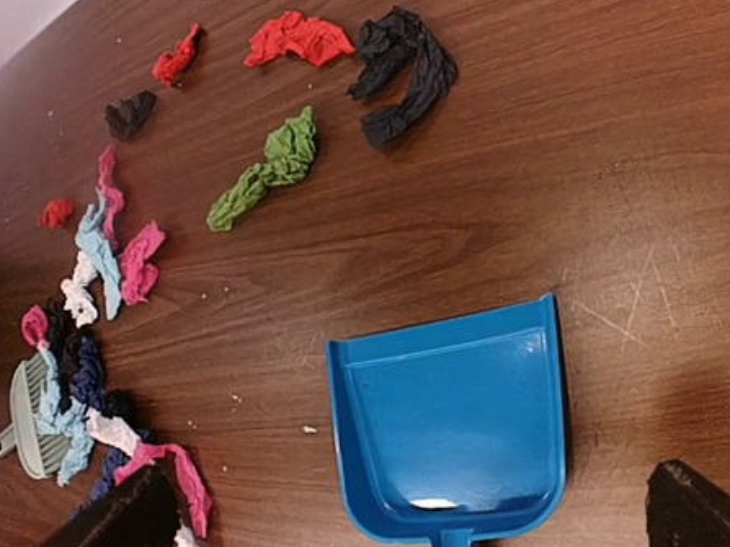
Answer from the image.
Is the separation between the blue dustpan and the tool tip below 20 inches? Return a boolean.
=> True
